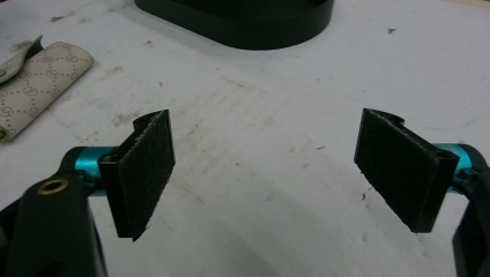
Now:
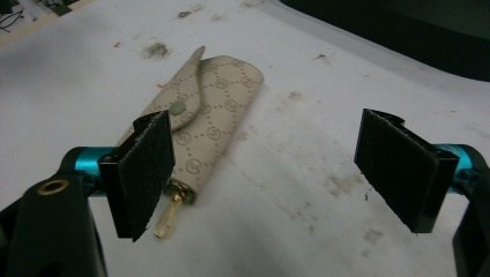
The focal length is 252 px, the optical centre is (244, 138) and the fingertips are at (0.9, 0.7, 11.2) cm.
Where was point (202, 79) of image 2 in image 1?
[32, 57]
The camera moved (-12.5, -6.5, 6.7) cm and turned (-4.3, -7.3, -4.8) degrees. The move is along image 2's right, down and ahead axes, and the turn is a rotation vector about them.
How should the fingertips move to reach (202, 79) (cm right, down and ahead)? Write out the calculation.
Match in image 1: (32, 57)
Lens distortion: small
With the camera's turn undone = (32, 57) rotated by (4.3, 7.3, 4.8) degrees = (84, 29)
Disparity in x = 84 - 202 = -118 px
Pixels from centre = 84 - 244 = -160 px
Depth = (focal length * move right - pixels from centre * move ahead) / disparity = (252 * (-12.5) - (-160) * 6.7) / (-118) = (-3150 - (-1072)) / (-118) = -2078 / (-118) = 17.6 cm
Right of the camera = (x - centre x) * depth / focal length = (202 - 244) * 17.6 / 252 = -2.9 cm
Down from the camera = (y - centre y) * depth / focal length = (79 - 138) * 17.6 / 252 = -4.1 cm
From the fingertips = (right, down, depth) - fingertips = (-2.9, -4.1, 17.6) - (0.9, 0.7, 11.2) = (-3.8, -4.8, 6.4) cm
Between the fingers? no
